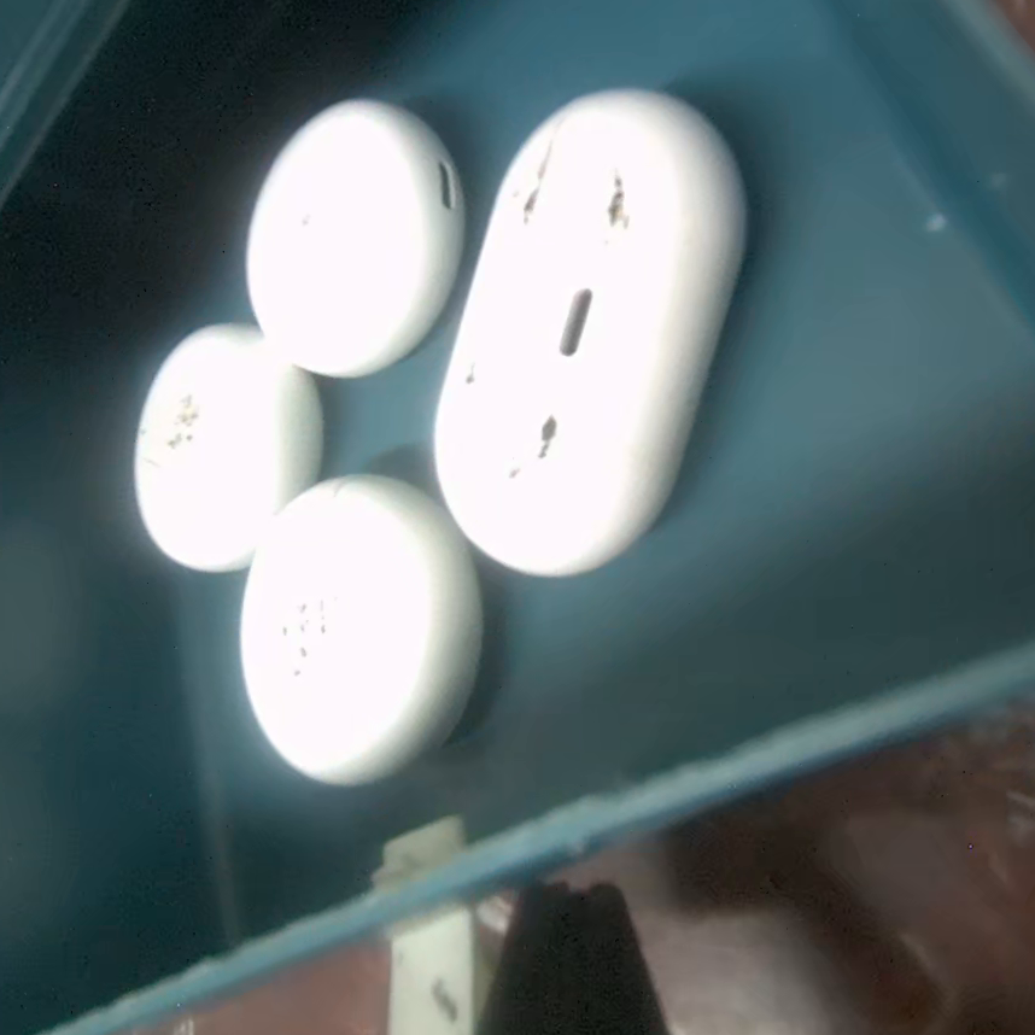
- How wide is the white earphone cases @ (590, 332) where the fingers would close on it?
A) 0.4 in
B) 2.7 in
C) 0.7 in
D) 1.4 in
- D
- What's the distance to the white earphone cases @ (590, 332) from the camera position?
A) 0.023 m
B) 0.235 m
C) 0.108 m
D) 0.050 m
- C
